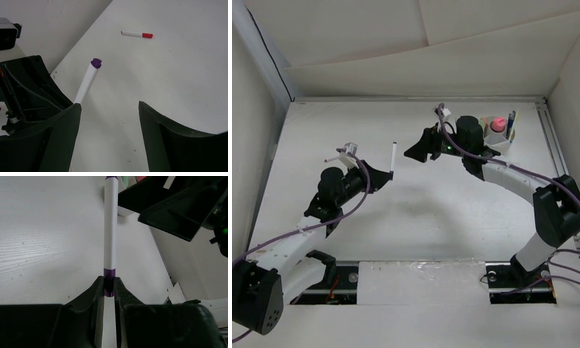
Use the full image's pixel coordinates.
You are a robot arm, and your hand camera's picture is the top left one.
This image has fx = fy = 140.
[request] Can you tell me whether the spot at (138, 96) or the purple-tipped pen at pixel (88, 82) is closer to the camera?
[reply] the purple-tipped pen at pixel (88, 82)
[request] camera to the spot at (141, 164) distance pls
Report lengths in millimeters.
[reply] 296 millimeters
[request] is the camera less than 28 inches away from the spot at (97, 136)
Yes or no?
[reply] yes
